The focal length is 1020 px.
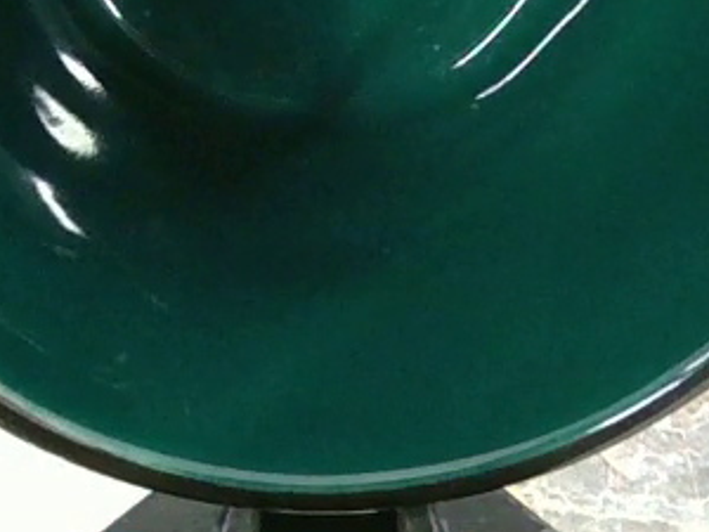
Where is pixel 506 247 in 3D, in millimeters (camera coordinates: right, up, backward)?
(17, 2, -117)

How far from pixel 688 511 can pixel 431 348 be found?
0.593ft

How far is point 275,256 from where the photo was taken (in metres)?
0.121

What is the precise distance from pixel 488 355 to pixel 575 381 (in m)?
0.011

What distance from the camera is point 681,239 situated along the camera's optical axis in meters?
0.105

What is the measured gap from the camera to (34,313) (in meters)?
0.099

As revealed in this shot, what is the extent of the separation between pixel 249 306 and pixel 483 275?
2.6cm

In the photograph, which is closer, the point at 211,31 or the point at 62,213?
the point at 62,213

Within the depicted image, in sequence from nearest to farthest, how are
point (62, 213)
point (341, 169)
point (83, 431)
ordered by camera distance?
point (83, 431) → point (62, 213) → point (341, 169)

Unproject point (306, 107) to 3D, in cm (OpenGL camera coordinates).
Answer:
(-0.7, 2.1, -13.9)

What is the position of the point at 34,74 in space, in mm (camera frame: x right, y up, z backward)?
(-38, 23, -121)

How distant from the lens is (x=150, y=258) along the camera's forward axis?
4.51 inches

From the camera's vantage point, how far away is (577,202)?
0.117m

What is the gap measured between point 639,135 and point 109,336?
0.063m

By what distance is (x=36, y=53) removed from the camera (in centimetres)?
12.3

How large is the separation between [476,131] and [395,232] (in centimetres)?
2.0

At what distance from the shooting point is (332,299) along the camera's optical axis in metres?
0.115

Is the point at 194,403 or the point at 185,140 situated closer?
the point at 194,403

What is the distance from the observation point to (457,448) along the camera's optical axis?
3.66 inches

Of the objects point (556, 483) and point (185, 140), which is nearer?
point (185, 140)

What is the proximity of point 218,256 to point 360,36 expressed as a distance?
4.0cm

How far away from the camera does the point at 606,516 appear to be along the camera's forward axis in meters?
0.262

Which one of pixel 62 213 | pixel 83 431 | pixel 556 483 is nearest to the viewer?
pixel 83 431
